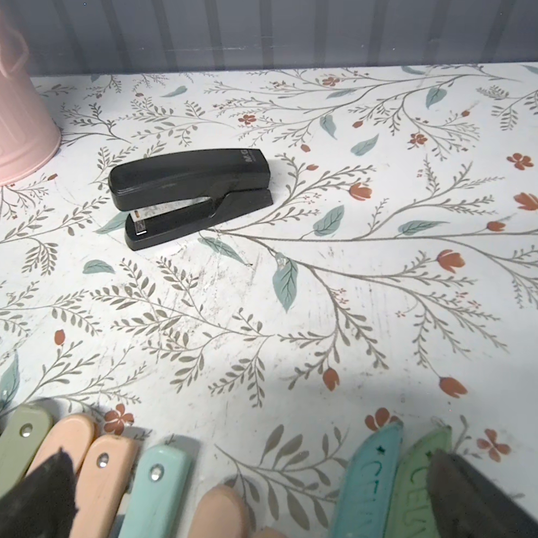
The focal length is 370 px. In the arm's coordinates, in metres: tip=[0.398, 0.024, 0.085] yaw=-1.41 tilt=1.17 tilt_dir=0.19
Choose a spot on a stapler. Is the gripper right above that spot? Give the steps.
Stapler: pixel (190, 195)
Where the gripper would land: (271, 522)
Error right in the picture ≈ -0.048 m
Error up in the picture ≈ 0.161 m
Picture right, in the arm's axes = (cos(yaw), sin(yaw)) = (cos(-1.41), sin(-1.41)) = (0.160, -0.987)
Picture up, in the arm's axes = (-sin(yaw), cos(yaw)) = (0.987, 0.160)
Move = error right × picture right + error up × picture up = -0.048 × (0.160, -0.987) + 0.161 × (0.987, 0.160) = (0.151, 0.073) m
New position = tip + move = (0.398, 0.024) + (0.151, 0.073) = (0.549, 0.097) m
Distance to move = √(0.151² + 0.073²) = 0.168 m
Lined up (within 0.02 m)? 0.168 ≥ 0.02, so no
